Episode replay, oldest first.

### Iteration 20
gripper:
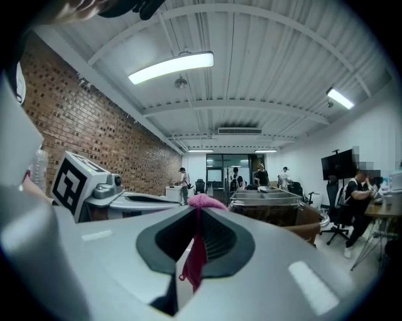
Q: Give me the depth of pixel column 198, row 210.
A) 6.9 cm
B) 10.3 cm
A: B

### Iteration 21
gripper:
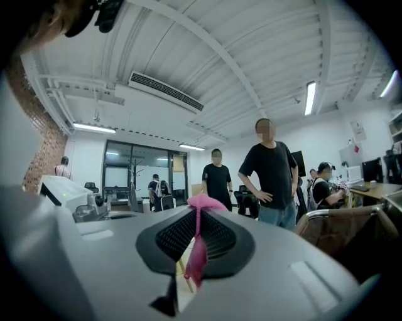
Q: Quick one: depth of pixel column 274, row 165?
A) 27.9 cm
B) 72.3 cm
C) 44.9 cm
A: B
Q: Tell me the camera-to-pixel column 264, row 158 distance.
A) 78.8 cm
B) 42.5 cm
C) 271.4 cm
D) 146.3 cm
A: A
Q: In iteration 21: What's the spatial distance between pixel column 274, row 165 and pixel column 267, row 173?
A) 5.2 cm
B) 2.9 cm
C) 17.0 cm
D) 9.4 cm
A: D
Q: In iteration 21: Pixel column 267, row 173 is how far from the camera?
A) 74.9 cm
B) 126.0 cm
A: A
